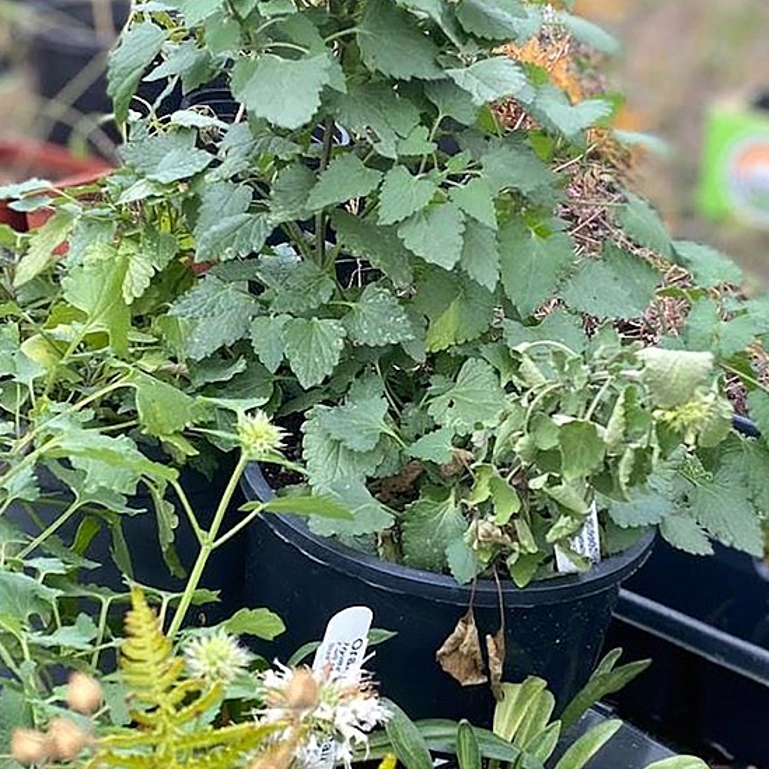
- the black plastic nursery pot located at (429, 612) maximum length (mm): 140
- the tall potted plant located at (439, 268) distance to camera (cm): 88
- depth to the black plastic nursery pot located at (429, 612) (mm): 842
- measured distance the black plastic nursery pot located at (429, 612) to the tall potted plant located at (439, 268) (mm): 137
